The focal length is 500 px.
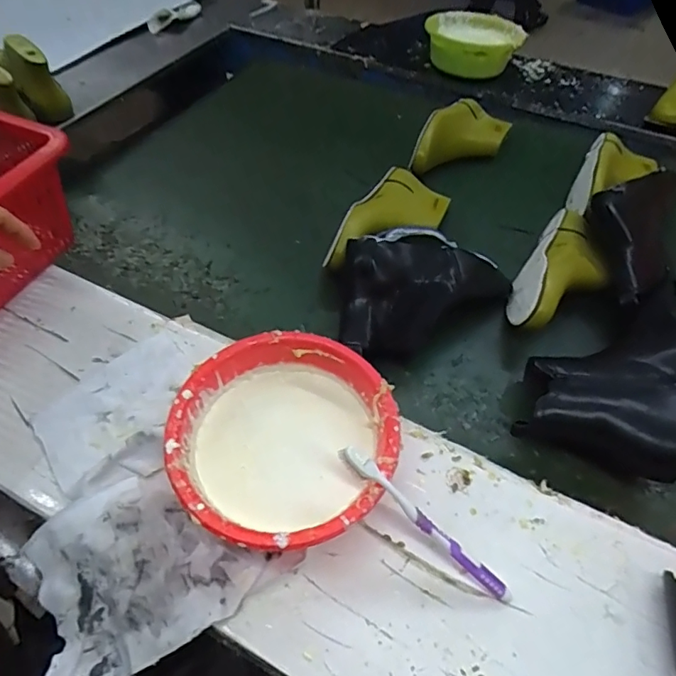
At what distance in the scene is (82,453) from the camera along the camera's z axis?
481 millimetres

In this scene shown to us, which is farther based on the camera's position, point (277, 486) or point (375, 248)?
point (375, 248)

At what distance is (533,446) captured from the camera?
1.761 feet

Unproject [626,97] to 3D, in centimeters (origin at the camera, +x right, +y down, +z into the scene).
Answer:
(60.9, -50.8, 106.1)

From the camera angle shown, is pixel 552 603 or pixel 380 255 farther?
pixel 380 255

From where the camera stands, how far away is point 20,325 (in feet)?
1.870

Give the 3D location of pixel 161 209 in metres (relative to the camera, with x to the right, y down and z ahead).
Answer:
(-0.288, -0.209, 0.812)

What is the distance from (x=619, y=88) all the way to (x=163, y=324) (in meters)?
1.075

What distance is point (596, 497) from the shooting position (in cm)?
50.7

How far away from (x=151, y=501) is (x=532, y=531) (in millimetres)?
338

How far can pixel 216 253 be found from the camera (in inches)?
29.13

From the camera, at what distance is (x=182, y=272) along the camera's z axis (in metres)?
0.691

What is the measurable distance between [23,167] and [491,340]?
1.824 feet

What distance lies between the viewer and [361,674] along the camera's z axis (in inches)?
15.14

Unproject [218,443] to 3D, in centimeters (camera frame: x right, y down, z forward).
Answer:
(-10.8, 9.5, 45.3)

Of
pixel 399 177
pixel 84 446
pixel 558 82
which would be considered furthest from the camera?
pixel 558 82

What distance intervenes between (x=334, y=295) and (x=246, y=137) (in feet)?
1.966

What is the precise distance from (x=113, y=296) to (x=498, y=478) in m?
0.478

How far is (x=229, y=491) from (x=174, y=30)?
3.878 ft

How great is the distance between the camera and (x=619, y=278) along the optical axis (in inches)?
24.57

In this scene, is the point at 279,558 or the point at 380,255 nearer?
the point at 279,558

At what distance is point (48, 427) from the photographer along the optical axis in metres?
0.498

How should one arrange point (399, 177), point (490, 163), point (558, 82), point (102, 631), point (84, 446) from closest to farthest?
1. point (102, 631)
2. point (84, 446)
3. point (399, 177)
4. point (490, 163)
5. point (558, 82)
